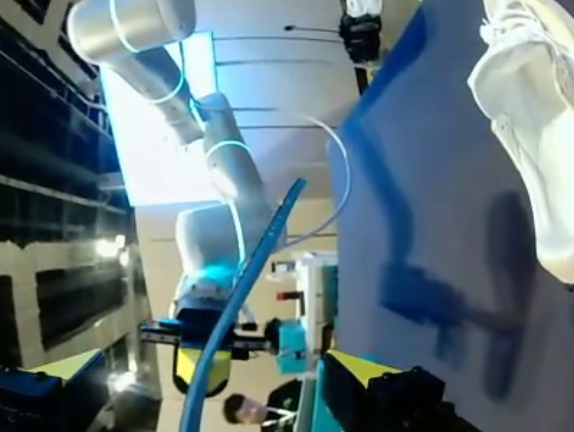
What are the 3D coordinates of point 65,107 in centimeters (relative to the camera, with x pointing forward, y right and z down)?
(408.0, -375.0, -206.0)

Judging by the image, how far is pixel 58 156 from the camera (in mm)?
3955

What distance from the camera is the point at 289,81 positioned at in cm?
219.3

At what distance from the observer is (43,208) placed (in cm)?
361.1

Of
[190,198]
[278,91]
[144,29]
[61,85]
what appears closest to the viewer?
[144,29]

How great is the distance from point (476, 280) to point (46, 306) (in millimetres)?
5162

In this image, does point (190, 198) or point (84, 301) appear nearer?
point (190, 198)

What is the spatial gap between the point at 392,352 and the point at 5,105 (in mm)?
5049

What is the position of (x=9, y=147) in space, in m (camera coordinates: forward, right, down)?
(2.888, -3.809, -1.109)

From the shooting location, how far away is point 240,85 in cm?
215.5

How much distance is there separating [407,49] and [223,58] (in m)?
2.02

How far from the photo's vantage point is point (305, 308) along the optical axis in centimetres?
182.1

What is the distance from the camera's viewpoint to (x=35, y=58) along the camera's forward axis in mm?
3187

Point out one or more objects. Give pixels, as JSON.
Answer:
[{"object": "insole", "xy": [240, 298]}, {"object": "shoe", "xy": [557, 160]}]

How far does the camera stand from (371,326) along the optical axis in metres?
0.71

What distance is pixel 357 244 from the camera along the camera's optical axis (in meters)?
0.84

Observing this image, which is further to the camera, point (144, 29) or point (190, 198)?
point (190, 198)

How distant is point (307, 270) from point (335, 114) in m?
1.21
